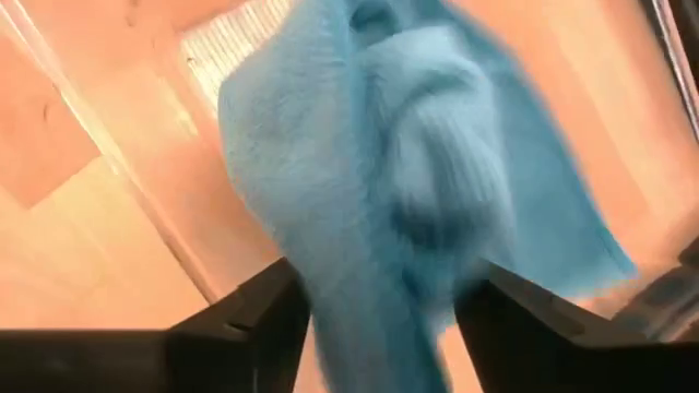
In this photo, of the spot at [131, 195] and the spot at [516, 38], the more distant one is the spot at [516, 38].
From the viewpoint of this photo, the spot at [141, 62] is 164 millimetres away.
The photo places the spot at [78, 153] at a depth of 161 millimetres.
The real-world distance between the spot at [43, 179] and the spot at [141, 62] is approximately 69 millimetres.
